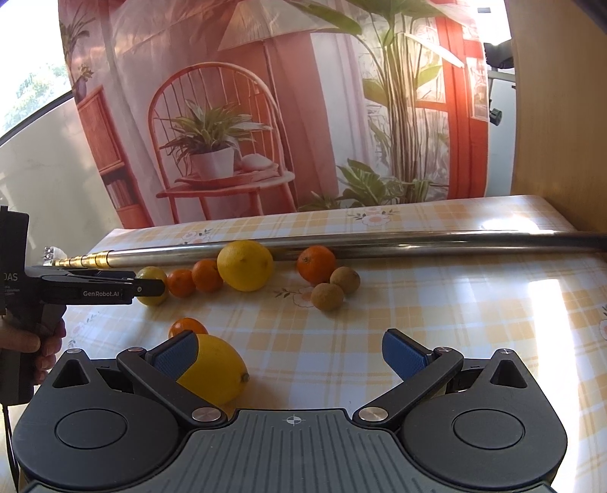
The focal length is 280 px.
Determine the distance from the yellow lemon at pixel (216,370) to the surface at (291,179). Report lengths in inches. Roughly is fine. 24 in or so.
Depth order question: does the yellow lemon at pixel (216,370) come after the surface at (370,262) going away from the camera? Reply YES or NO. NO
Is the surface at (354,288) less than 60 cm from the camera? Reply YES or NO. YES
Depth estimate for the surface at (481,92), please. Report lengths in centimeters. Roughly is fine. Maybe 43 cm.
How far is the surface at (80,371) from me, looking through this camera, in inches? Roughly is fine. I'd estimate 3 in.
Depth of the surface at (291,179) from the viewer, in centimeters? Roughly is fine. 72 cm or so.
